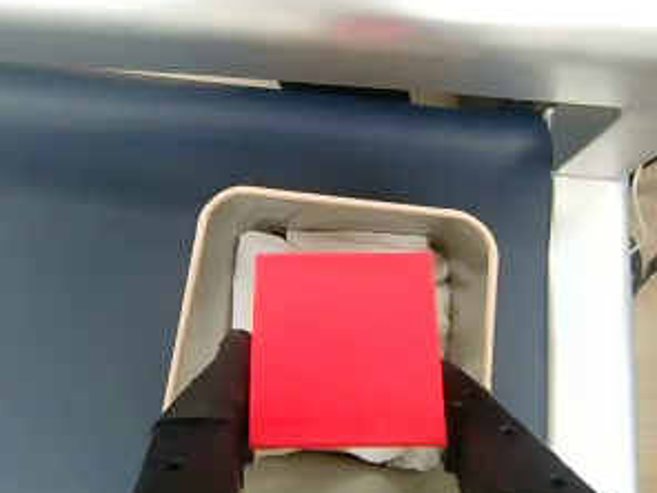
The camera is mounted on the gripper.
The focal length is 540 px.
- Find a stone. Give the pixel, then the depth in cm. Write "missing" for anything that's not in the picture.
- missing
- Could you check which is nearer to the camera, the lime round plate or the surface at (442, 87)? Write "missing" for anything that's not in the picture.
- missing
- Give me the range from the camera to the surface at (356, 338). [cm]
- 11.4cm
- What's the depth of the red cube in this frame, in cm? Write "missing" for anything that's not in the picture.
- 11.4cm
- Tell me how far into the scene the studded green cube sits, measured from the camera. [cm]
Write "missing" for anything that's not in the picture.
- missing
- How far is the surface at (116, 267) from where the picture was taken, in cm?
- 21.9cm
